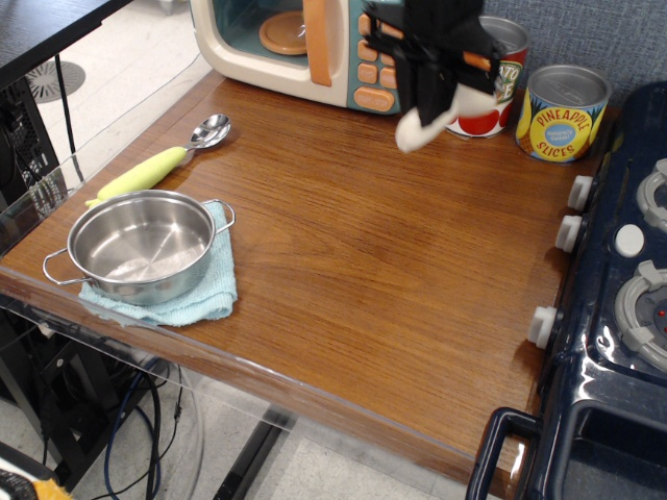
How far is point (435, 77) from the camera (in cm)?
38.7
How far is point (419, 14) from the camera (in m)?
0.37
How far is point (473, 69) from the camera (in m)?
0.38
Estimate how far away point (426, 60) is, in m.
0.40
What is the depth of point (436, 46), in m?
0.38
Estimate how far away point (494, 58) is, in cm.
35.8
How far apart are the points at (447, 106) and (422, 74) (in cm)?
3.7
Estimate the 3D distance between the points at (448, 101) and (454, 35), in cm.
3.9
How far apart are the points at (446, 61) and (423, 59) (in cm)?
2.0
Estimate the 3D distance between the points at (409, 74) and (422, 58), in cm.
1.3
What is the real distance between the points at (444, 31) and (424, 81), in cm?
5.5
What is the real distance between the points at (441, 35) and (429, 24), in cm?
0.9
